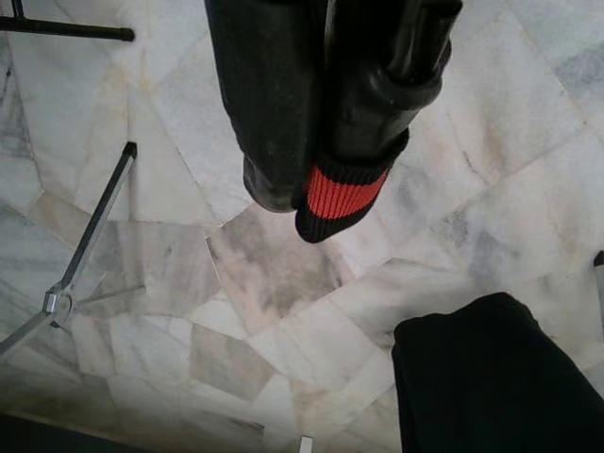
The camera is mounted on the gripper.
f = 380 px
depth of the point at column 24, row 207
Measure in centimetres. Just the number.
115.2
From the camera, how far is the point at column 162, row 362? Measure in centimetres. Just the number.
125.3
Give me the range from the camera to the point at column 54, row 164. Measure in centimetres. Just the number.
106.8
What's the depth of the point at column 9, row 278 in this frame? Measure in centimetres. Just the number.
116.3
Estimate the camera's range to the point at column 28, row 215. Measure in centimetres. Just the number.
115.7
